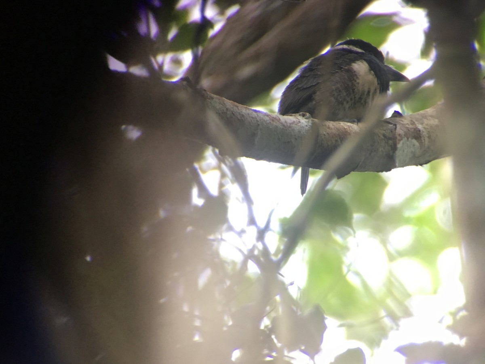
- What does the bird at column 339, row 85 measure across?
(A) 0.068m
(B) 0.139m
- (A) 0.068m
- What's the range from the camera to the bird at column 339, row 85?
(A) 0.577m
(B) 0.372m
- (A) 0.577m
